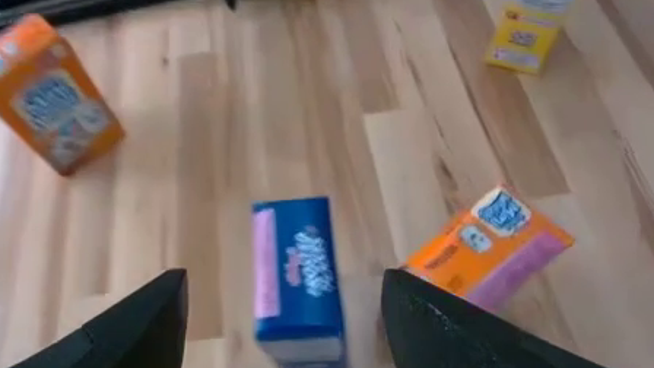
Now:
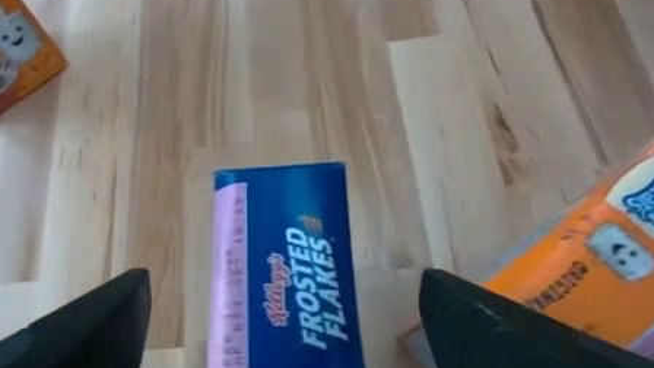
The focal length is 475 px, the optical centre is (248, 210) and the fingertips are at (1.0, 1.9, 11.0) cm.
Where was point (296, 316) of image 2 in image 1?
[303, 280]
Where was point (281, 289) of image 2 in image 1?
[294, 266]
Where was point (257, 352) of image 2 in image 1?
[283, 299]
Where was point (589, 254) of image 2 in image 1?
[458, 241]
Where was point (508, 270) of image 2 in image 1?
[419, 252]
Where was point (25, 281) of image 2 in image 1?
[101, 293]
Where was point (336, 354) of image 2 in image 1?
[326, 298]
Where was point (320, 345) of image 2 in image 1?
[317, 294]
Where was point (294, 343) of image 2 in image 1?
[303, 294]
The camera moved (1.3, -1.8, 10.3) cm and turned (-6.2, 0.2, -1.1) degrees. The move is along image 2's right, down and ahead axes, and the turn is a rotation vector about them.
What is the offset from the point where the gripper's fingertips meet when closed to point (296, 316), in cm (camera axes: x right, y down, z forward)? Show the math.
Same point in image 1: (303, 280)
Lens distortion: small
Without the rotation = (303, 280) rotated by (6.2, -0.2, 1.1) degrees = (300, 229)
Shift in y = 229 - 316 = -87 px
Pixels from centre = 229 - 210 = 19 px
Depth = (focal length * move down - pixels from centre * move ahead) / shift = (475 * (-1.8) - 19 * 10.3) / (-87) = (-855 - 195.7) / (-87) = -1050.7 / (-87) = 12.1 cm
Right of the camera = (x - centre x) * depth / focal length = (296 - 248) * 12.1 / 475 = 1.2 cm
Down from the camera = (y - centre y) * depth / focal length = (316 - 210) * 12.1 / 475 = 2.7 cm
Offset = (right, down, depth) - fingertips = (1.2, 2.7, 12.1) - (1.0, 1.9, 11.0) = (0.2, 0.8, 1.1) cm
Between the fingers? maybe
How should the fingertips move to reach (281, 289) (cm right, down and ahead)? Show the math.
Same point in image 1: (294, 266)
Lens distortion: small
Without the rotation = (294, 266) rotated by (6.2, -0.2, 1.1) degrees = (291, 215)
Shift in y = 215 - 289 = -74 px
Pixels from centre = 215 - 210 = 5 px
Depth = (focal length * move down - pixels from centre * move ahead) / shift = (475 * (-1.8) - 5 * 10.3) / (-74) = (-855 - 51.5) / (-74) = -906.5 / (-74) = 12.2 cm
Right of the camera = (x - centre x) * depth / focal length = (281 - 248) * 12.2 / 475 = 0.8 cm
Down from the camera = (y - centre y) * depth / focal length = (289 - 210) * 12.2 / 475 = 2.0 cm
Offset = (right, down, depth) - fingertips = (0.8, 2.0, 12.2) - (1.0, 1.9, 11.0) = (-0.2, 0.1, 1.2) cm
Between the fingers? maybe
